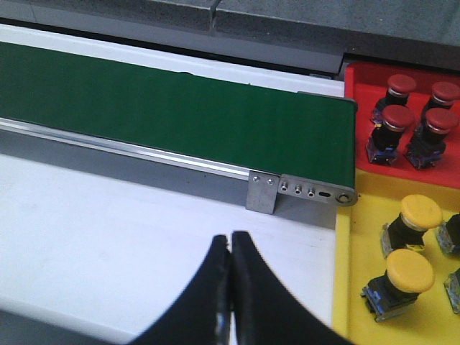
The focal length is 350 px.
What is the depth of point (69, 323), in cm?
33.3
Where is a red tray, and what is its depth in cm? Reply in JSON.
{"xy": [366, 78], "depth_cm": 59.8}
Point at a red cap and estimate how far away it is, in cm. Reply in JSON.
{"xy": [401, 83], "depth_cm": 47.7}
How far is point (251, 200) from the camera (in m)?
0.411
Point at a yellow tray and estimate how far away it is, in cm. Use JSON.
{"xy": [430, 323], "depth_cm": 34.0}
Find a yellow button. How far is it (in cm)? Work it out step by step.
Position in the image: (410, 271)
Edge pixels: (387, 270), (433, 270)
Size in the image = 433 - 387 = 46 px
True size ≈ 3.7 cm
Distance = focal length · true size / size in the image = 350 · 3.7 / 46 = 28.2 cm
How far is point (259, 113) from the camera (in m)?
0.440
